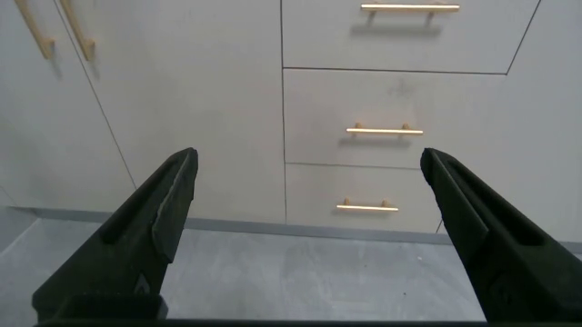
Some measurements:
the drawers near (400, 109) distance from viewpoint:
581 mm
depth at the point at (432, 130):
603 mm
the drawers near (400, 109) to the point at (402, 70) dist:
78 mm
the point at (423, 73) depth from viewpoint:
537 mm
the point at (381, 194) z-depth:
712 mm
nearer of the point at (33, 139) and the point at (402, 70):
The point at (402, 70)
